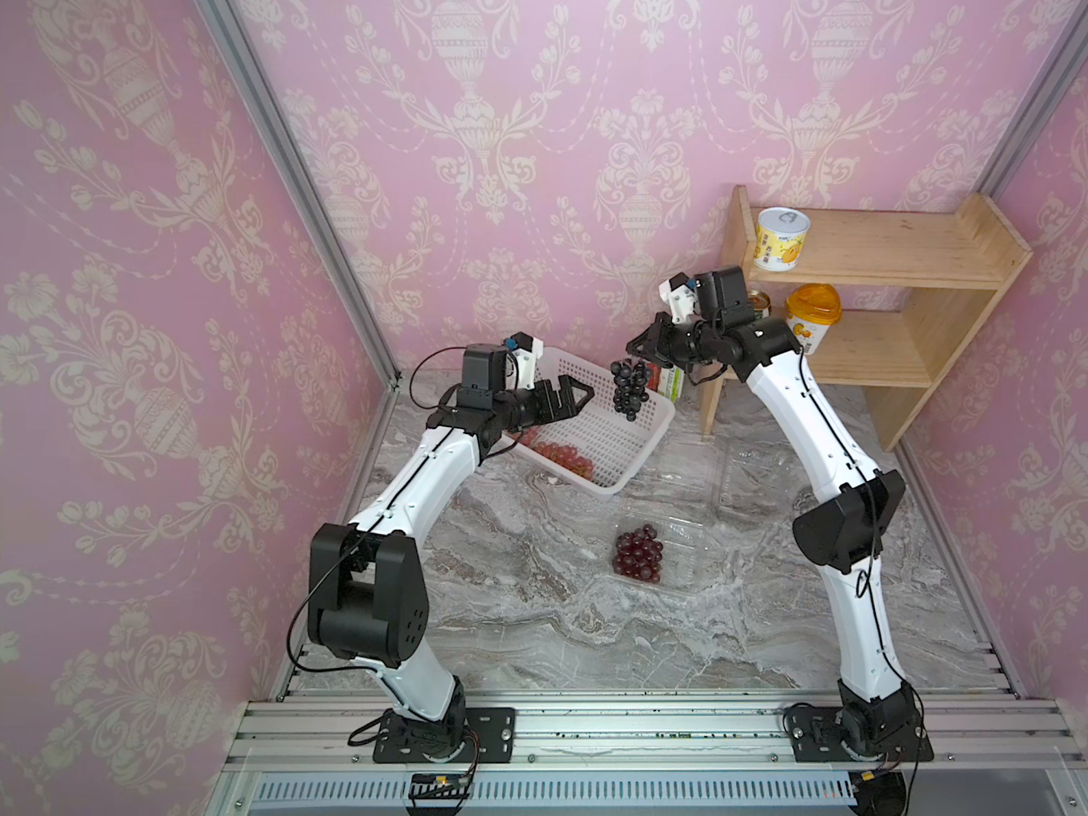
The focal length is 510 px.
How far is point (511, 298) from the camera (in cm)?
110.2
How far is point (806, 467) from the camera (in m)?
0.61
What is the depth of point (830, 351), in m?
0.96
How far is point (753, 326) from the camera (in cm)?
64.1
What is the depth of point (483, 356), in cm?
67.1
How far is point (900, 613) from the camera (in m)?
0.87
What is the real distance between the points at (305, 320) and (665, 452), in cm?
73.9
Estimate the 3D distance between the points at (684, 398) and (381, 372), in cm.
72.8
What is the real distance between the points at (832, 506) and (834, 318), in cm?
45.6
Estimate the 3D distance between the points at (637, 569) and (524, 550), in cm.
22.2
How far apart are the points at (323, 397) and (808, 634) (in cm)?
99.0
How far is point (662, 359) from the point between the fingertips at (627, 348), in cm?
10.1
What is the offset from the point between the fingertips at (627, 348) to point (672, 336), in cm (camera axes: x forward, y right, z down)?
-9.1, 6.2, -0.4
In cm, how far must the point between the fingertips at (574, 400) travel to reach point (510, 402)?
15.3
